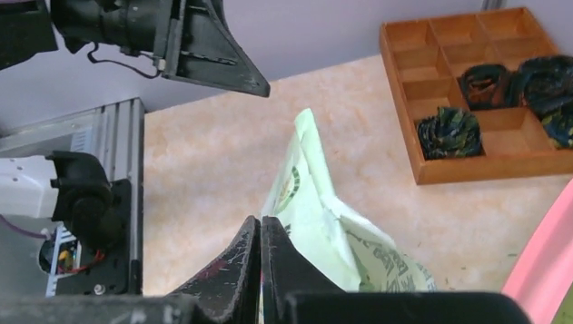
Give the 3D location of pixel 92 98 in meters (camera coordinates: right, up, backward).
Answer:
(-0.382, 0.125, -0.760)

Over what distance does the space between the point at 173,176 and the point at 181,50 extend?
1.129 ft

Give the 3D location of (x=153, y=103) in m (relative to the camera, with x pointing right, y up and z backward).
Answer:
(-0.271, 0.120, -0.797)

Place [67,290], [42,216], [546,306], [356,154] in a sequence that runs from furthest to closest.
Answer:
[356,154] > [67,290] > [42,216] > [546,306]

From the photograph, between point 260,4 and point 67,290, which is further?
point 260,4

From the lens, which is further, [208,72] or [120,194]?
[120,194]

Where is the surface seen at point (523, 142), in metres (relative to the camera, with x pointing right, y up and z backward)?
(0.352, 0.030, -0.591)

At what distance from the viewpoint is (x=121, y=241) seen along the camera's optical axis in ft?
1.83

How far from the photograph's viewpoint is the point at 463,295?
3.6 centimetres

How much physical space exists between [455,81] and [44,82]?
0.72m

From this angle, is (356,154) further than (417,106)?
No

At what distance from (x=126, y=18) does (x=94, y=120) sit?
47.4cm

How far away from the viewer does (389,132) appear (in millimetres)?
641

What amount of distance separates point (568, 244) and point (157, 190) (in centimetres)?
53.5

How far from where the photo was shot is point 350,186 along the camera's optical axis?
0.58 meters

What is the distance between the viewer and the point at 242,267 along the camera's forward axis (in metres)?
0.09

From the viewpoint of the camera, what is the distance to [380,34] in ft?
2.50

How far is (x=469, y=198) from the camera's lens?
548 millimetres

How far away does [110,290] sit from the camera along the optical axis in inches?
20.18

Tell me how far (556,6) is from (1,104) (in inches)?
39.22

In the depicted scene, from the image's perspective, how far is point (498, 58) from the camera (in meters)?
0.65

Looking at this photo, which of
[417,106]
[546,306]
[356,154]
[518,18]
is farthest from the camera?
[518,18]

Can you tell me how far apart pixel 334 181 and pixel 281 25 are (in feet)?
1.07
